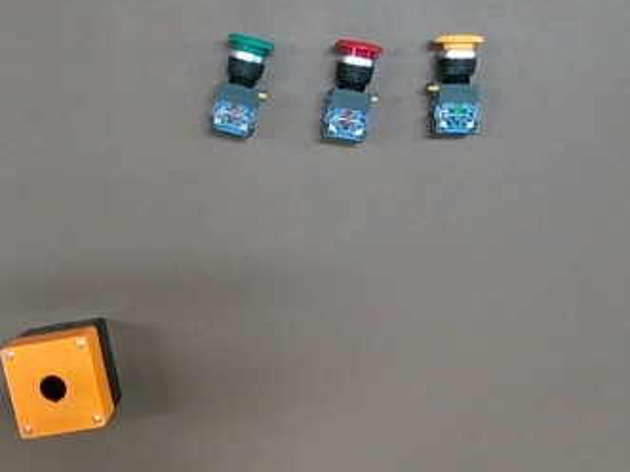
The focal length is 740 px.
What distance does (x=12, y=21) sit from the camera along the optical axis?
60.3cm

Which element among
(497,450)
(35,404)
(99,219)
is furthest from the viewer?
(497,450)

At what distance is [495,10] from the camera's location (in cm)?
61.6

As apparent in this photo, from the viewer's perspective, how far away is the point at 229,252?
63.6 cm

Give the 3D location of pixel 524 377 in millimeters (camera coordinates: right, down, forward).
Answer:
(186, 127, 661)

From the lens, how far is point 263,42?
59.0 cm

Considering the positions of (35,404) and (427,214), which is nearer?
(35,404)

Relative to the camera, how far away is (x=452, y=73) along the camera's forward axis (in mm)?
603

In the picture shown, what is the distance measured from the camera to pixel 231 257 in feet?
2.090

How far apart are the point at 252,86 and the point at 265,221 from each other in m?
0.114

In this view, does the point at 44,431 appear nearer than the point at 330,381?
Yes

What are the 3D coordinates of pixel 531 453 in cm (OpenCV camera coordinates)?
(19.7, 19.9, 67.2)

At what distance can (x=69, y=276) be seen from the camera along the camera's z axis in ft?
2.079

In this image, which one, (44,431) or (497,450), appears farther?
(497,450)

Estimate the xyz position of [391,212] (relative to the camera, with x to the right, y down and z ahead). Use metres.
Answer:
(0.064, -0.020, 0.636)

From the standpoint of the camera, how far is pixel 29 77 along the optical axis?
0.610 m

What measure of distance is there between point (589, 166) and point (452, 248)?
0.134 meters

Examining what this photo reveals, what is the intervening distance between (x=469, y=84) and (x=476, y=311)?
7.64 inches

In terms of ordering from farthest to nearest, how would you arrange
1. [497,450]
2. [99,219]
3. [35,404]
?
[497,450]
[99,219]
[35,404]

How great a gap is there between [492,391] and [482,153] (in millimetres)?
212

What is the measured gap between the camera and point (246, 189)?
0.629 m

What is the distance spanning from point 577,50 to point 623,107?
62mm

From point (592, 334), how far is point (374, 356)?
0.194 meters
